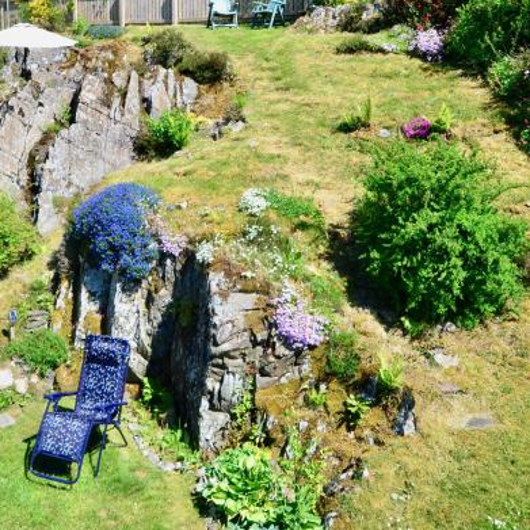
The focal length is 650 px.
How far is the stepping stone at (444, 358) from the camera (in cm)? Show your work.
Opposite edges: (429, 352), (458, 366)
Physical span ≈ 35.9 cm
Span in pixels = sqrt((458 - 429)^2 + (366 - 352)^2) = 32 px
Depth = focal length * physical span / span in pixels = 650 * 35.9 / 32 = 729.2 cm
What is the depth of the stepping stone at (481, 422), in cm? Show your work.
Opposite edges: (463, 421), (496, 421)
Physical span ≈ 32.7 cm
Span in pixels = 496 - 463 = 33 px
Depth = focal length * physical span / span in pixels = 650 * 32.7 / 33 = 644.1 cm
